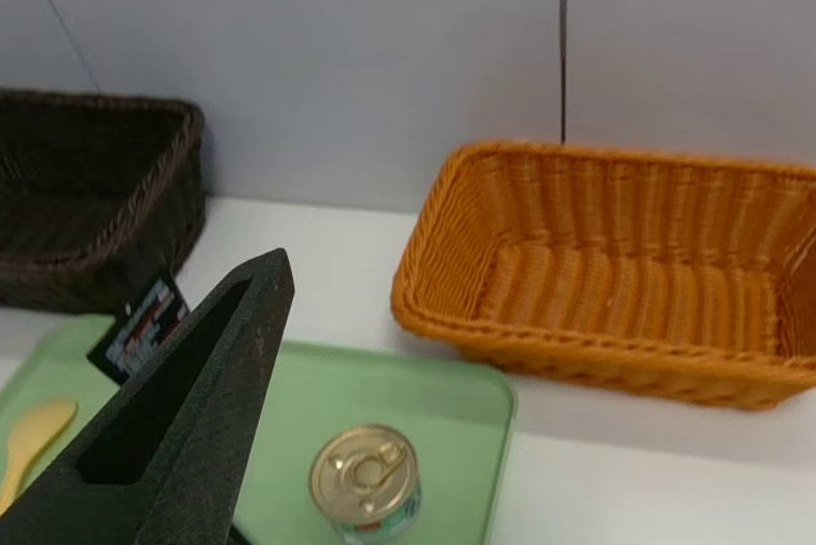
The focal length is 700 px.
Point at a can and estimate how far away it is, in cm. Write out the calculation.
Pixel: (363, 476)
Endpoints: (355, 427), (374, 543)
Apparent size = √((374 − 355)² + (543 − 427)²) = 118 px
Real size ≈ 7.1 cm
Distance = focal length × real size ÷ apparent size = 700 × 7.1 ÷ 118 = 42.1 cm
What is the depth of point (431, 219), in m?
0.49
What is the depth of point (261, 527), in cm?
43.9
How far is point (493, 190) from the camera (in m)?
0.56
